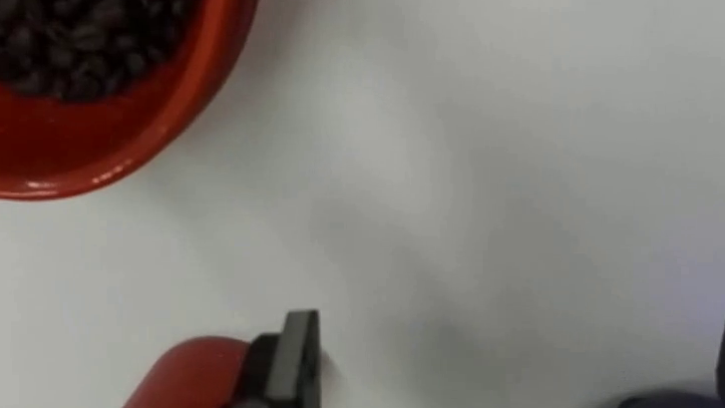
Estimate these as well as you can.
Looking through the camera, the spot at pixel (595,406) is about 27.5 cm away.
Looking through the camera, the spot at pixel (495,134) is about 23.5 cm away.
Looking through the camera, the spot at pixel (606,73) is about 21.6 cm away.
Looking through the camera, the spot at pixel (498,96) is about 22.9 cm away.
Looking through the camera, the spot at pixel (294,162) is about 26.1 cm away.
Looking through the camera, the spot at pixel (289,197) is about 26.9 cm away.
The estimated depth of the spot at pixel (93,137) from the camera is 22.6 cm.
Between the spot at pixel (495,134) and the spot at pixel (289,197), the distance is 7.9 cm.
